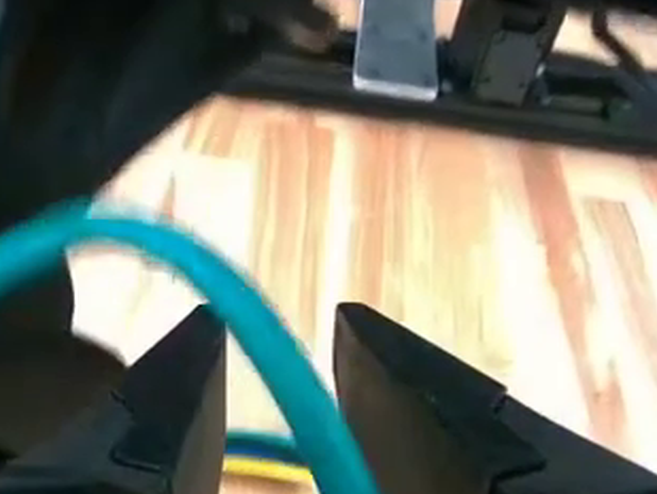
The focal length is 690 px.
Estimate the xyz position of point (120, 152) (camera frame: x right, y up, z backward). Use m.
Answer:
(-0.034, 0.015, -0.107)

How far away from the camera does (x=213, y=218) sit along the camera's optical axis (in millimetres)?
355

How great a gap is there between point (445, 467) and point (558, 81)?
1.384 feet

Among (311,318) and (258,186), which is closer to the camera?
(311,318)

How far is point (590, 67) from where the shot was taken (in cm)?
46.2

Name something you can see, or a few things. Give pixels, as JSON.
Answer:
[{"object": "cord", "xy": [237, 307]}]

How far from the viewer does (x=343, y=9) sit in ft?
1.73

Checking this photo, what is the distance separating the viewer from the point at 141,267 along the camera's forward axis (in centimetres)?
32.4

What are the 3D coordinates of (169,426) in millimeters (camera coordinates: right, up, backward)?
(-15, -17, -65)

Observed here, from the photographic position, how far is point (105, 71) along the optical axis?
9.8 cm

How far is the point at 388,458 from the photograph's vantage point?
8.1 centimetres

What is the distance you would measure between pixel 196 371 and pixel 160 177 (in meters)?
0.31

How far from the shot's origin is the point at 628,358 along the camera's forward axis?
0.34 m

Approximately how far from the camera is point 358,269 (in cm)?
34.8

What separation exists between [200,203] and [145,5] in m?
0.27

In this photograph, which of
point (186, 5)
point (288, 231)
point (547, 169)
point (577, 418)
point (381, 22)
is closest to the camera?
point (186, 5)

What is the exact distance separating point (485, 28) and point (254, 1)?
1.113 feet

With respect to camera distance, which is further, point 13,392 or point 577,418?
point 577,418
